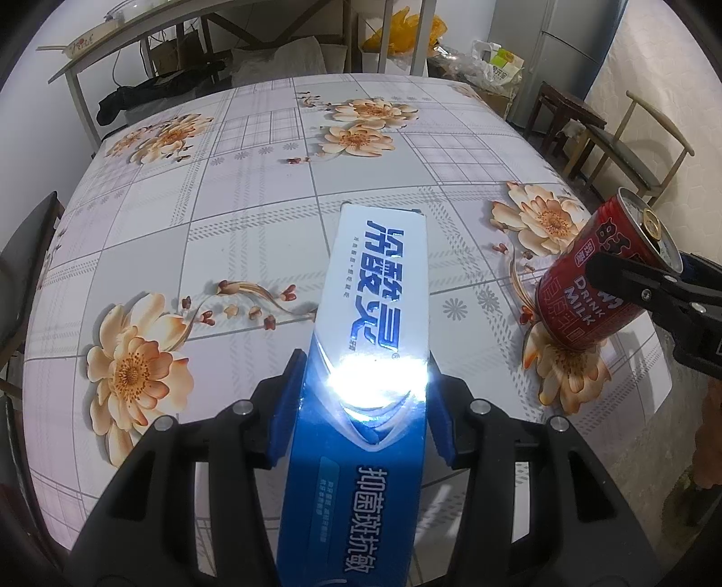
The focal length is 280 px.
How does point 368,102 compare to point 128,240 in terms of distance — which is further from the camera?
point 368,102

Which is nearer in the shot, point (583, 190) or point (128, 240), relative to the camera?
point (128, 240)

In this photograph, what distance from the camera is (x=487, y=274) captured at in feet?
0.555

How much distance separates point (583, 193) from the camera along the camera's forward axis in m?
1.122

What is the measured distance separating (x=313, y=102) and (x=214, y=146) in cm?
14.4

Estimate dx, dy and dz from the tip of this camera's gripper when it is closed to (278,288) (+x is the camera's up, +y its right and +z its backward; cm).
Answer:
(3.5, -4.8, -2.3)

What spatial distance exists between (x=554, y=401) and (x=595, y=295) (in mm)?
65

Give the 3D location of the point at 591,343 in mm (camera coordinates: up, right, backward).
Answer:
(-33, 141, -126)

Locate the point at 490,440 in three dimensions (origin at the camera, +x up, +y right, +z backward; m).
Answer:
(-0.041, 0.034, -0.062)

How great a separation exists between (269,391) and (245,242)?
0.381 ft

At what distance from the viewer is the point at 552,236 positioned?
196mm

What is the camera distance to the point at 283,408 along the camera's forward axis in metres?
0.081

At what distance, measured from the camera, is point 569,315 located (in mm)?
129

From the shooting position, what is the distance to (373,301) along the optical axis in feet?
0.371

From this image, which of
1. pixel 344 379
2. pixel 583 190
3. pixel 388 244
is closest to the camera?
pixel 344 379

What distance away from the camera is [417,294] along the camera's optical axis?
11.6cm

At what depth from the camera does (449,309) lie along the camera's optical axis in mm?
153

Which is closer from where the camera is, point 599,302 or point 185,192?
point 599,302

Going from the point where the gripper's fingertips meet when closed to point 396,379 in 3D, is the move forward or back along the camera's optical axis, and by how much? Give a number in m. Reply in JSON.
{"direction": "back", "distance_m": 0.034}

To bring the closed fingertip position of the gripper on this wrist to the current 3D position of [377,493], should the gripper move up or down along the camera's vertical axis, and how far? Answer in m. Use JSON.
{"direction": "down", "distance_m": 0.032}

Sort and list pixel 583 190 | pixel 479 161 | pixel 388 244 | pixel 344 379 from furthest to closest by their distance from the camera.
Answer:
pixel 583 190 → pixel 479 161 → pixel 388 244 → pixel 344 379

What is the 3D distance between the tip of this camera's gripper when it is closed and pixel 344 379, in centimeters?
3.5

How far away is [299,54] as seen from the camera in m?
0.849

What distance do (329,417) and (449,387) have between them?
1.68 inches

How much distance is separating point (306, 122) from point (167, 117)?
282mm

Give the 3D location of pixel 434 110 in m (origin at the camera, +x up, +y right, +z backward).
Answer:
(0.238, 0.095, -0.308)

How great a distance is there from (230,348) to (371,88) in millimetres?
403
